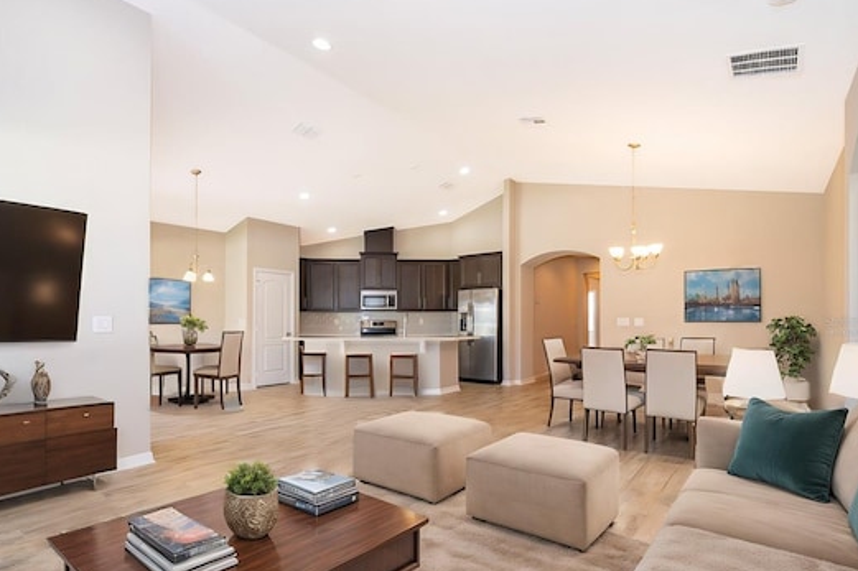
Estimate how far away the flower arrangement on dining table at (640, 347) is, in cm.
566.8
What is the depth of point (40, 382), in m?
3.420
